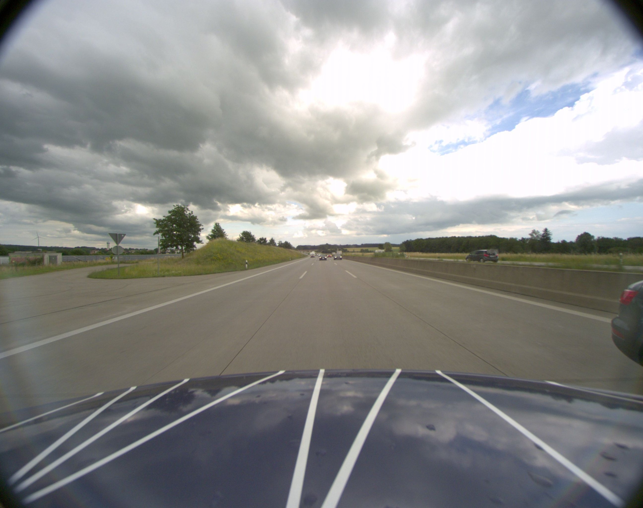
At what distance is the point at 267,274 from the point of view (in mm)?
19068

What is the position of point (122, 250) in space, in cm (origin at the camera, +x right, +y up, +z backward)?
(-1729, 49, -1948)

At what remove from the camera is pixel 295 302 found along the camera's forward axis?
7.81 metres

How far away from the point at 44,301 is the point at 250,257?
32.4m

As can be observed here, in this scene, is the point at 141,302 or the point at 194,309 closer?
the point at 194,309

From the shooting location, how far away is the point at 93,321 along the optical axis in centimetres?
620

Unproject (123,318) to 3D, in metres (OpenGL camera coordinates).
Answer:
(-5.65, -1.76, -6.41)

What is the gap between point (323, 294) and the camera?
910 cm

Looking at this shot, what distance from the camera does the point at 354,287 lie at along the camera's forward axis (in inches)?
426

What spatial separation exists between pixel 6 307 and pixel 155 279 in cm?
868

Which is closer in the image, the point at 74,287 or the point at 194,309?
the point at 194,309

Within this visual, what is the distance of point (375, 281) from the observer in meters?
12.6

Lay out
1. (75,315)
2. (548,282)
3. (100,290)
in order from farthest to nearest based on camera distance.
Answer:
(100,290) > (75,315) > (548,282)

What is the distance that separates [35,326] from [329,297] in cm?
820

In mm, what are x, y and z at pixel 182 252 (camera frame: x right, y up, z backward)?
(-24612, 652, -39640)

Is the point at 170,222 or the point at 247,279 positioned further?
the point at 170,222

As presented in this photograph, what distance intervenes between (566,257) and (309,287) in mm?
33928

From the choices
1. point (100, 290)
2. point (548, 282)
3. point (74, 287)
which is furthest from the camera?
point (74, 287)

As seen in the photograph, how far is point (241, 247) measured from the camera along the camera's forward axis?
4754 cm

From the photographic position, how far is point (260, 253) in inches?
2079

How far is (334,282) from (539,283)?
9841 mm

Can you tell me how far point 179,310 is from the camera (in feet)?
23.6

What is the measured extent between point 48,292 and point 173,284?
219 inches
